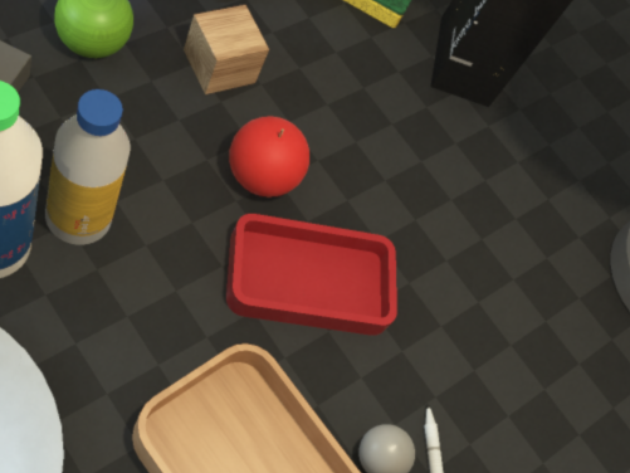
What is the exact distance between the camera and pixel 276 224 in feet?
2.718

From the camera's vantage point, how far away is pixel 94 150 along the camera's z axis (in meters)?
0.686

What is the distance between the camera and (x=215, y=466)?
739mm

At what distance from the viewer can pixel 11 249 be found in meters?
0.725

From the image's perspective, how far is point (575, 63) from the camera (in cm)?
105.8

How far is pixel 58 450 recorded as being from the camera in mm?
689

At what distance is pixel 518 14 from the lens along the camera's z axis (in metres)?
0.880

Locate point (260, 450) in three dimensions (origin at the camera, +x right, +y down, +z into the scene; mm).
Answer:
(-41, 163, 755)

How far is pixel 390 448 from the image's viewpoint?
745mm
